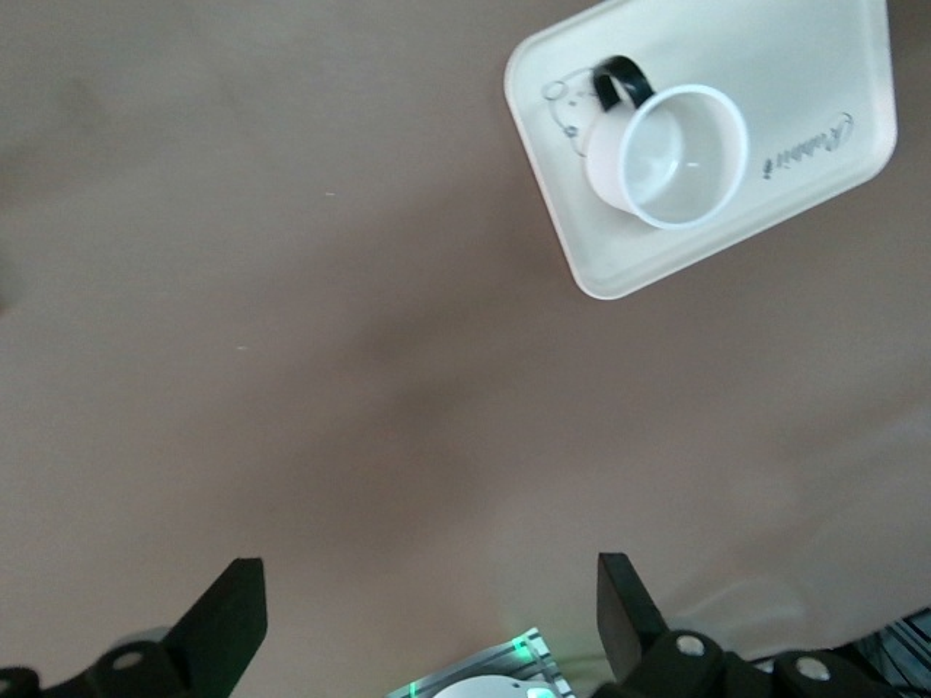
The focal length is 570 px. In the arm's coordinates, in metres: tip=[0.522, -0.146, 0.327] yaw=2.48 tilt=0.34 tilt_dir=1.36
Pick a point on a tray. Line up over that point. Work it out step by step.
Tray: at (618, 271)
Spot straight below the gripper: (395, 280)
Offset right in the image ≈ 0.195 m
Offset up in the image ≈ -0.003 m
Image right, in the arm's axes = (cos(yaw), sin(yaw)) = (cos(2.48), sin(2.48)) = (-0.789, 0.614)
Image up, in the arm's axes = (-sin(yaw), cos(yaw)) = (-0.614, -0.789)
Move = offset right · image right + offset up · image up = 0.195 · (-0.789, 0.614) + (-0.003) · (-0.614, -0.789) = (-0.152, 0.122) m
Target = tip + move = (0.522, -0.146) + (-0.152, 0.122) = (0.370, -0.024) m
Distance to move = √((-0.152)² + 0.122²) = 0.195 m
Already lined up (within 0.02 m)? 0.195 ≥ 0.02, so no
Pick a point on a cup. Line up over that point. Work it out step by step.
Cup: at (672, 156)
Spot straight below the gripper: (395, 280)
Offset right in the image ≈ 0.237 m
Offset up in the image ≈ 0.092 m
Image right, in the arm's axes = (cos(yaw), sin(yaw)) = (cos(2.48), sin(2.48)) = (-0.789, 0.614)
Image up, in the arm's axes = (-sin(yaw), cos(yaw)) = (-0.614, -0.789)
Move = offset right · image right + offset up · image up = 0.237 · (-0.789, 0.614) + 0.092 · (-0.614, -0.789) = (-0.243, 0.073) m
Target = tip + move = (0.522, -0.146) + (-0.243, 0.073) = (0.279, -0.073) m
Distance to move = √((-0.243)² + 0.073²) = 0.254 m
Already lined up (within 0.02 m)? 0.254 ≥ 0.02, so no
